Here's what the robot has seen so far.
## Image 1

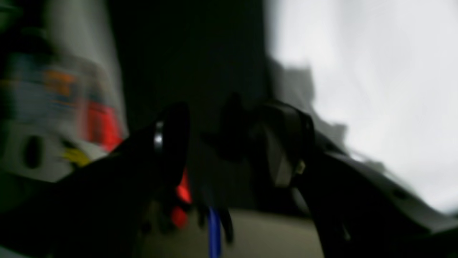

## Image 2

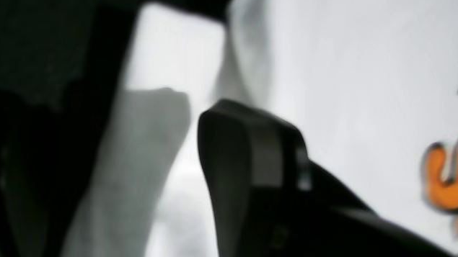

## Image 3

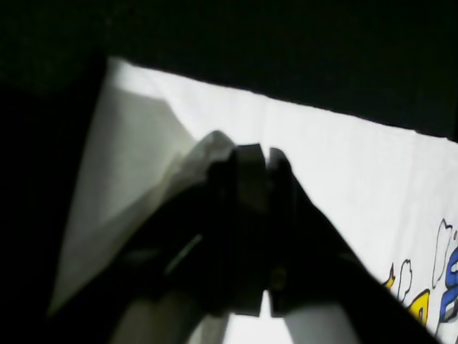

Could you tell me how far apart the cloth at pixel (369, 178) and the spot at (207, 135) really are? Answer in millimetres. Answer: 132 mm.
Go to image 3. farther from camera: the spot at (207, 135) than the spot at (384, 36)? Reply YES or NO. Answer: NO.
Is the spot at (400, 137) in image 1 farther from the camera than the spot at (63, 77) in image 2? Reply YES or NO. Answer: YES.
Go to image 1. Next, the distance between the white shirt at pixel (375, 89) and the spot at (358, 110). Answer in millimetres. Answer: 20 mm.
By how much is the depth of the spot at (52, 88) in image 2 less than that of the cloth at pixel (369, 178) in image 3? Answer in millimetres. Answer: 116 mm.
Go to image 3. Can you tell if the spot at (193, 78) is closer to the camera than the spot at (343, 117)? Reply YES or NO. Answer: YES.
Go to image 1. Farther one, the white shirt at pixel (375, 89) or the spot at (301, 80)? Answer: The spot at (301, 80).
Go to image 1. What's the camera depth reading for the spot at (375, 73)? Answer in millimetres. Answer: 155 mm.
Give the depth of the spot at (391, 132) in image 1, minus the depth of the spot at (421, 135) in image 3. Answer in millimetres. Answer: -134 mm.
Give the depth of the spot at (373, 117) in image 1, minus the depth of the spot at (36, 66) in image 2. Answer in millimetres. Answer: 44 mm.
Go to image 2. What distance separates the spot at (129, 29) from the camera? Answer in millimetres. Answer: 129 mm.
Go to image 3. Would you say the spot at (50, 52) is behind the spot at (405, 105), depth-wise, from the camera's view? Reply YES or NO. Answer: NO.
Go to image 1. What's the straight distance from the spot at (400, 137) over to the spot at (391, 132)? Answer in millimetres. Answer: 6 mm.
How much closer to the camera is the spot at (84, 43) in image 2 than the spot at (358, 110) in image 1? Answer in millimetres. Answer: 40 mm.
